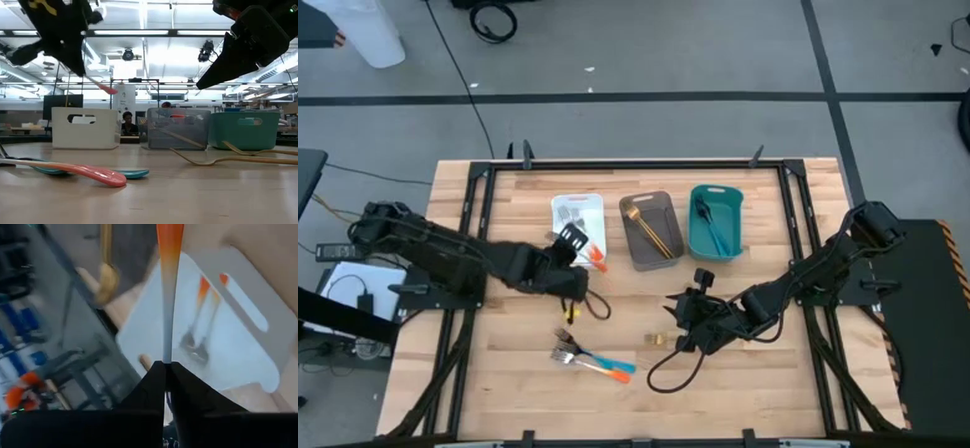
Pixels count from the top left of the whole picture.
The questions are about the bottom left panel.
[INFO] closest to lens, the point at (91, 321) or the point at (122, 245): point at (122, 245)
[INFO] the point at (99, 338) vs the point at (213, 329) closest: point at (213, 329)
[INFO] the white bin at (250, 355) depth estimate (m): 0.23
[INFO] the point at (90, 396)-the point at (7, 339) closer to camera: point at (90, 396)
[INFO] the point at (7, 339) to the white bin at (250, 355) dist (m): 4.18
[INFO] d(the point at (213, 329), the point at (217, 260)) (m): 0.10
